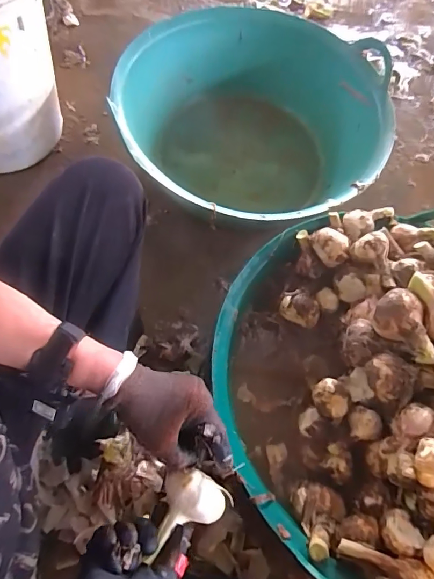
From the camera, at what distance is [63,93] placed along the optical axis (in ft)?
3.270

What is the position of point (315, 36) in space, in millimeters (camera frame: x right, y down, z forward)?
(205, -540, 892)

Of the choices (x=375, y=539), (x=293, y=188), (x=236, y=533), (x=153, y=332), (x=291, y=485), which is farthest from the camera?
(x=293, y=188)

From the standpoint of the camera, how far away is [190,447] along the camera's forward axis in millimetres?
415

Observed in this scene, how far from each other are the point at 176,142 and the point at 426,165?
0.589m

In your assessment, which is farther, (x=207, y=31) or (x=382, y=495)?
(x=207, y=31)

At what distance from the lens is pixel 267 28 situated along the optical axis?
3.006 feet

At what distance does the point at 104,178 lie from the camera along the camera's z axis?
488 mm

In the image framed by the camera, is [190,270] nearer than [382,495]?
No

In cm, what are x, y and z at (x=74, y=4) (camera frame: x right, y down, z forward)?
(-41.0, -81.5, 115.8)

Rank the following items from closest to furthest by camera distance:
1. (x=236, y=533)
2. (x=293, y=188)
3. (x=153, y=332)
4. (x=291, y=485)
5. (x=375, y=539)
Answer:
(x=375, y=539)
(x=291, y=485)
(x=236, y=533)
(x=153, y=332)
(x=293, y=188)

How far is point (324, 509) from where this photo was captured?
1.818 ft

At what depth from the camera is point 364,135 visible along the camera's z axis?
83.8cm

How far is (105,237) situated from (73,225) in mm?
39

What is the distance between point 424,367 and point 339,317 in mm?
163

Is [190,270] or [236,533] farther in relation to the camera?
[190,270]

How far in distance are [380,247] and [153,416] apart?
41.2 cm

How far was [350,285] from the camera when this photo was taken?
2.137 ft

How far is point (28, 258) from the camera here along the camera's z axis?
18.12 inches

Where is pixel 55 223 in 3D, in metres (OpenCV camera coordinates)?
(-0.184, -0.074, 0.463)

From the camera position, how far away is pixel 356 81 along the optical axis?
87.4 cm

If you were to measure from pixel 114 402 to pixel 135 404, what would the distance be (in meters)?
0.020

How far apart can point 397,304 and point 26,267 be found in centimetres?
44.9
